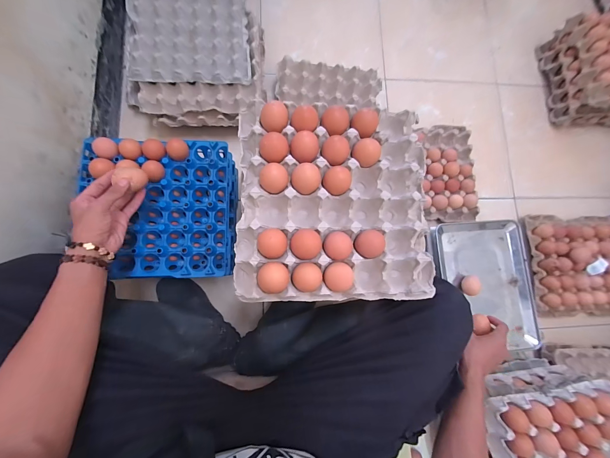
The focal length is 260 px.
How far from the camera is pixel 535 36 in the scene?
0.883 metres

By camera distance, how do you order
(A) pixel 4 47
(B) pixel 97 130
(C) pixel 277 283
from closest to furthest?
(C) pixel 277 283
(A) pixel 4 47
(B) pixel 97 130

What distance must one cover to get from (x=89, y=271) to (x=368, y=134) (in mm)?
449

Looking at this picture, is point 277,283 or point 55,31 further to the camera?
point 55,31

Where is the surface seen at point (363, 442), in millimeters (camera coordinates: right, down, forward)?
(86, 310, 374)

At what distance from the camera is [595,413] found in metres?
0.495

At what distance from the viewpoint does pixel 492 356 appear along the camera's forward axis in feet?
1.580

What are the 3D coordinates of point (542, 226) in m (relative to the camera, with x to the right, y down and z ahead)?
(0.708, -0.008, 0.765)

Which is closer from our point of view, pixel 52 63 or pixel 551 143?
pixel 52 63

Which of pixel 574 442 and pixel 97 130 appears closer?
pixel 574 442

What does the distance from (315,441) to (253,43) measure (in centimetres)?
86.8

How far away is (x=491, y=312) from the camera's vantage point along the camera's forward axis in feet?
2.096

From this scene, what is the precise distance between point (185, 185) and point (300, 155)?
0.924 ft

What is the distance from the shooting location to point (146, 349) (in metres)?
0.404

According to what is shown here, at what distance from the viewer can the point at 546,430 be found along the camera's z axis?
486 mm

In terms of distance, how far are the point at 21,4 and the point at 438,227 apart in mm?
930

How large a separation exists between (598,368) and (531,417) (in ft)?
1.283

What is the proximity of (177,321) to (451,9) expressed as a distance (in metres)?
1.320

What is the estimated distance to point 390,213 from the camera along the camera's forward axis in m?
0.425

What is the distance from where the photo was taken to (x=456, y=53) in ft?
3.158

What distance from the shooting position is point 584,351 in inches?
27.09

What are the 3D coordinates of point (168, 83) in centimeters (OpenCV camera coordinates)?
(-34.8, -37.0, 65.4)

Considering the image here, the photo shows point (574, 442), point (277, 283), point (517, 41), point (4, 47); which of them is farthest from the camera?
point (517, 41)
